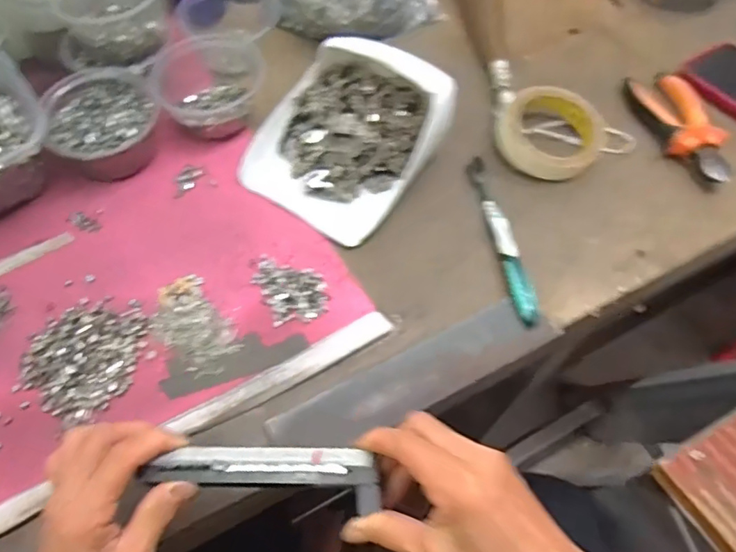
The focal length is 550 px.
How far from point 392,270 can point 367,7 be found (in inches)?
12.46

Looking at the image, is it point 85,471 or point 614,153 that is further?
point 614,153

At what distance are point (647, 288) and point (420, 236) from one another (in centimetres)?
20.1

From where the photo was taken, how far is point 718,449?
1.570 feet

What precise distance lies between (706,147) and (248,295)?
0.451 meters

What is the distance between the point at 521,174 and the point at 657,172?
128 millimetres

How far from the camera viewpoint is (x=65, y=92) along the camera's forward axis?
1.684 ft

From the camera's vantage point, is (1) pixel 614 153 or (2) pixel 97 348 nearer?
(2) pixel 97 348

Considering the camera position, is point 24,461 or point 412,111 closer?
point 24,461

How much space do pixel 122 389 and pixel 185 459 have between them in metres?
0.126

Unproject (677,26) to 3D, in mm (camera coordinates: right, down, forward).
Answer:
(357, -292, 724)

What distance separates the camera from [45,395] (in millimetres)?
405

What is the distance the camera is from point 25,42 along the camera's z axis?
1.958 ft

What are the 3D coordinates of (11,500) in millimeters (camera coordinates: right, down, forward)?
(-263, 167, 367)

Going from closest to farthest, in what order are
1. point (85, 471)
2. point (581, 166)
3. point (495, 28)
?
point (85, 471) → point (581, 166) → point (495, 28)

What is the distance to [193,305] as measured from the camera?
462 millimetres

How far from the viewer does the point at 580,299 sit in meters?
0.498

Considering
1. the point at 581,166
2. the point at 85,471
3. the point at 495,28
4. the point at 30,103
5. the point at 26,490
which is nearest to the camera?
the point at 85,471

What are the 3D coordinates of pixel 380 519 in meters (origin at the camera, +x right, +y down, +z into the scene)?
(0.006, 0.141, 0.318)

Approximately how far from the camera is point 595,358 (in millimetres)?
1325

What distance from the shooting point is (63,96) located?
1.680ft

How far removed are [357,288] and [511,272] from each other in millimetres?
133

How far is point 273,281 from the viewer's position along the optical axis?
1.559 ft
